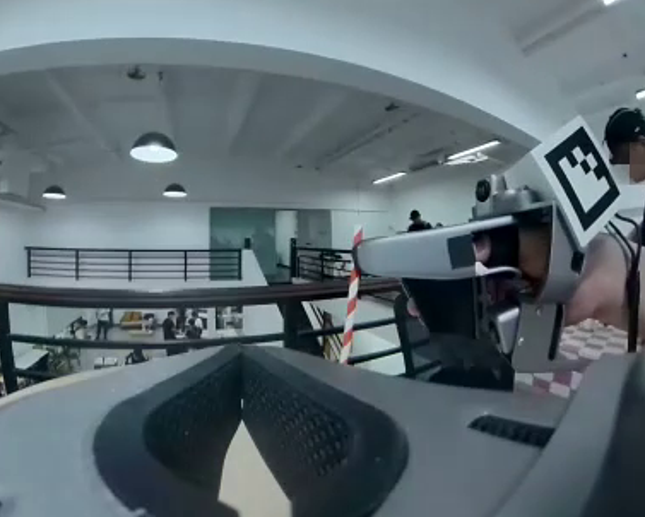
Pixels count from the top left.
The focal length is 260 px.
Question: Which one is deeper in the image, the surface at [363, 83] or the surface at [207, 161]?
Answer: The surface at [207, 161]

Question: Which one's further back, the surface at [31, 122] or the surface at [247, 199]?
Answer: The surface at [247, 199]

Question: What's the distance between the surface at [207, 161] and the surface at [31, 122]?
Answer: 430cm

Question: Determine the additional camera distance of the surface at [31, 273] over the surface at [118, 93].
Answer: 158cm

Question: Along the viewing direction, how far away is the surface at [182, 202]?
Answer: 598cm

